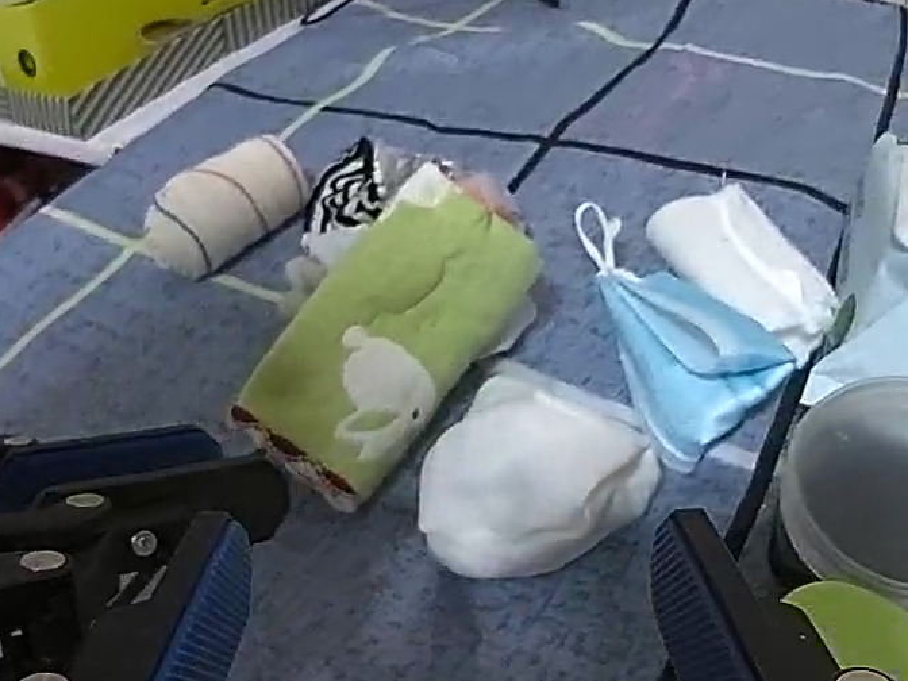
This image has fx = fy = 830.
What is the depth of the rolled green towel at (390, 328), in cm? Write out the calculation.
Actual size ~ 5.8 cm
Opposite edges: (327, 271), (456, 387)
Apparent size = sqrt((456 - 327)**2 + (387 - 271)**2) = 173 px
Depth = focal length * actual size / apparent size = 830 * 5.8 / 173 = 27.8 cm
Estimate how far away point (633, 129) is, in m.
0.441
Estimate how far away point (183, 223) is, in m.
0.372
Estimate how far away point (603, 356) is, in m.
0.314
